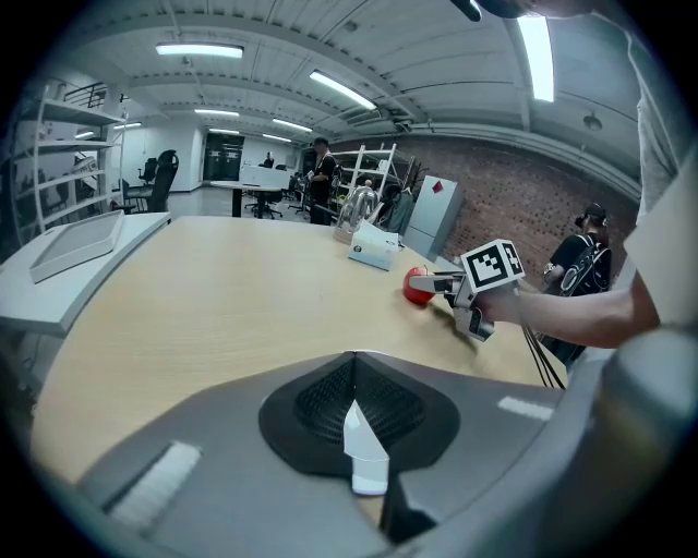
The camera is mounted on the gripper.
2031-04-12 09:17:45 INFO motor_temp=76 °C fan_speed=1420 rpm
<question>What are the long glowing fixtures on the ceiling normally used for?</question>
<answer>Lighting the room</answer>
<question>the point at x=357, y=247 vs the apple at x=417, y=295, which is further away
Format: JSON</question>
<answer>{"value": "point at x=357, y=247"}</answer>
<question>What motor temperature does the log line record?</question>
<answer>76 °C</answer>
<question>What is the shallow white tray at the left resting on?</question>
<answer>The shallow tray is on a white table.</answer>
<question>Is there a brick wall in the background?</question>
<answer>Yes, on the right side.</answer>
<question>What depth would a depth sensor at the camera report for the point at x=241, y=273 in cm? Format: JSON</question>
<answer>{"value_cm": 28}</answer>
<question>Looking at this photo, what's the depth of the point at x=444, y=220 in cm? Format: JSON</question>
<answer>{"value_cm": 218}</answer>
